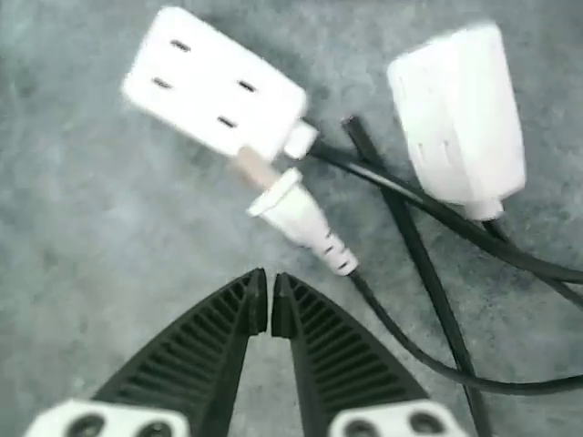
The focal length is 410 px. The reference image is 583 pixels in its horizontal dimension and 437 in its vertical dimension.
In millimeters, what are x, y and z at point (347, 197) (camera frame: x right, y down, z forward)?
(17, -8, 148)

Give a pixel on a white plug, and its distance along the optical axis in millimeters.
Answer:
[296,218], 124 millimeters

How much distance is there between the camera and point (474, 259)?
5.98 inches

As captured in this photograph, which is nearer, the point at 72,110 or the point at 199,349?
the point at 199,349

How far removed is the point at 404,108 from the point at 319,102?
2.9 cm

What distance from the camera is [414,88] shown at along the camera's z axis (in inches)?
4.90

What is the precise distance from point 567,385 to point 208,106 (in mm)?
162

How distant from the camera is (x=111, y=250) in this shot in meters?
0.152

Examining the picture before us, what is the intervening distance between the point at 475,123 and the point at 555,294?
0.267ft

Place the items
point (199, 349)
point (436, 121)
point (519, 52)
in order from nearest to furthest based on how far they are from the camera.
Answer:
point (199, 349)
point (436, 121)
point (519, 52)

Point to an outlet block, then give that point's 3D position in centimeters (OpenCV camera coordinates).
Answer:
(214, 83), at (-2.5, -4.0, 12.2)

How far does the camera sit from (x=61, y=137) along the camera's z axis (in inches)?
5.71

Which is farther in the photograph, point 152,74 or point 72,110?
point 72,110

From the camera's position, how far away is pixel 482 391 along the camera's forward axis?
0.524 ft

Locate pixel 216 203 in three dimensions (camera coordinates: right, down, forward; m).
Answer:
(-0.030, -0.006, 0.149)

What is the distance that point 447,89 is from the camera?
0.114 m

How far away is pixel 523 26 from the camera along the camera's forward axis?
140 mm

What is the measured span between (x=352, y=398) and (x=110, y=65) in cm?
13.0

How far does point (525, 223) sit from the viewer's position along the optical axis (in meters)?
0.150
